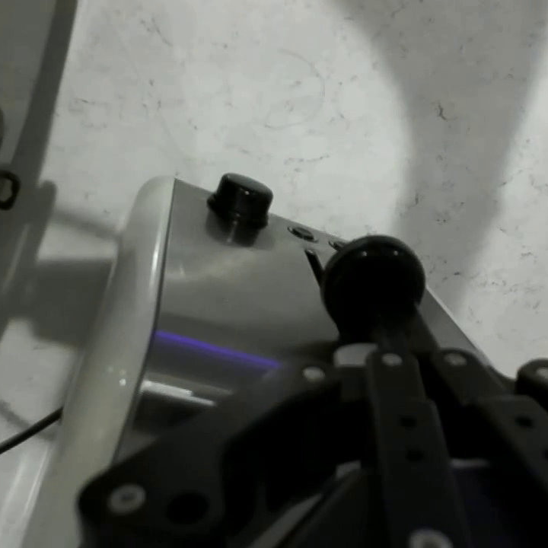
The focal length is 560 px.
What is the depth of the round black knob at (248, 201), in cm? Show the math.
Physical size ≈ 2.5 cm
Edges: (214, 192), (269, 207)
Apparent size = √((269 - 214)² + (207 - 192)²) = 57 px
Depth = focal length · physical size / apparent size = 560 · 2.5 / 57 = 24.6 cm
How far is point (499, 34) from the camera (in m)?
0.29
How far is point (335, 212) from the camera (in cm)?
31.6
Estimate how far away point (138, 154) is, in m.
0.29
